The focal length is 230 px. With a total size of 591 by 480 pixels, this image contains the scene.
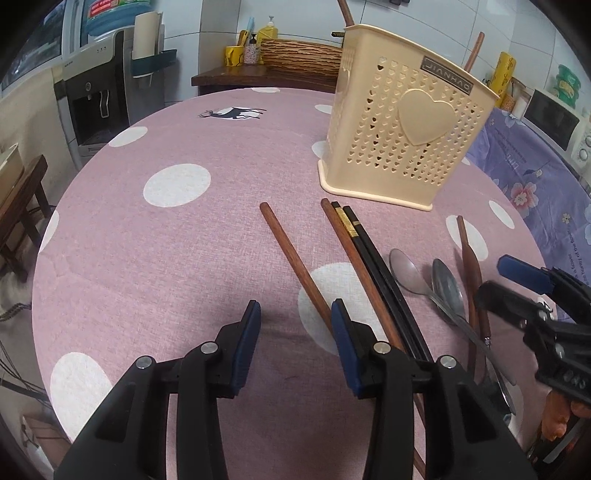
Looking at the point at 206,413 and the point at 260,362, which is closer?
the point at 206,413

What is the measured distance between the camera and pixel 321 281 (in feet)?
0.49

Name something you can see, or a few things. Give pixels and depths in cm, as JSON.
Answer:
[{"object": "cream perforated utensil holder", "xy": [403, 122], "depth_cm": 14.4}, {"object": "dark wooden spoon", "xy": [471, 266], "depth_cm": 16.4}]

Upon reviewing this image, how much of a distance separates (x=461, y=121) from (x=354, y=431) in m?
0.24

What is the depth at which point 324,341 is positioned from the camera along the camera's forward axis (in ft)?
0.40

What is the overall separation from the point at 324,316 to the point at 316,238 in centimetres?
6.2

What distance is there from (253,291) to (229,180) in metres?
0.12

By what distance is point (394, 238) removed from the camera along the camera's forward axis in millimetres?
185

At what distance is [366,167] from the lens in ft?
0.61

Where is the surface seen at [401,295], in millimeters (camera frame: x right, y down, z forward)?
(72, 33, 141)

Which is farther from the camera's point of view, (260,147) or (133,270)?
(260,147)

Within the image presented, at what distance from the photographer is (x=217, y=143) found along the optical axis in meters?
0.24

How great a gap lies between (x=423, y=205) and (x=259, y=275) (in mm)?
191

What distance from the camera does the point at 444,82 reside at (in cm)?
10.8

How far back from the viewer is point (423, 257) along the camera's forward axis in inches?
6.97

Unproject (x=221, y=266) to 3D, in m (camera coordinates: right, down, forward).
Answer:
(-0.050, 0.012, 0.144)

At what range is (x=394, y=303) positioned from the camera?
13.8 centimetres

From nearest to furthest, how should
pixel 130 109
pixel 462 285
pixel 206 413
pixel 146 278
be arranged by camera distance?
pixel 206 413
pixel 146 278
pixel 462 285
pixel 130 109
